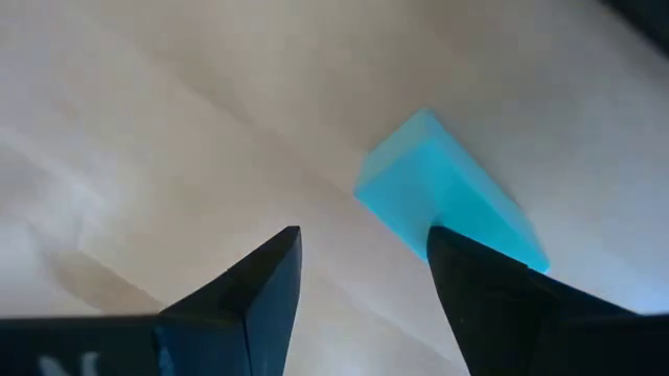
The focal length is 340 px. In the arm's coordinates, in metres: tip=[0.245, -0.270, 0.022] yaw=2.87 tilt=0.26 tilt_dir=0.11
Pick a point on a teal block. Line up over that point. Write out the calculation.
Teal block: pixel (450, 188)
Where the gripper would land: (379, 202)
Error right in the image ≈ 0.023 m
Error up in the image ≈ 0.020 m
Image right, in the arm's axes = (cos(yaw), sin(yaw)) = (cos(2.87), sin(2.87)) = (-0.963, 0.268)
Image up, in the arm's axes = (-sin(yaw), cos(yaw)) = (-0.268, -0.963)
Move = error right * image right + error up * image up = 0.023 * (-0.963, 0.268) + 0.020 * (-0.268, -0.963) = (-0.028, -0.013) m
Target = tip + move = (0.245, -0.270) + (-0.028, -0.013) = (0.217, -0.283) m
Length of the move = sqrt((-0.028)^2 + (-0.013)^2) = 0.031 m
Already lined up (within 0.02 m)? 0.031 >= 0.02, so no
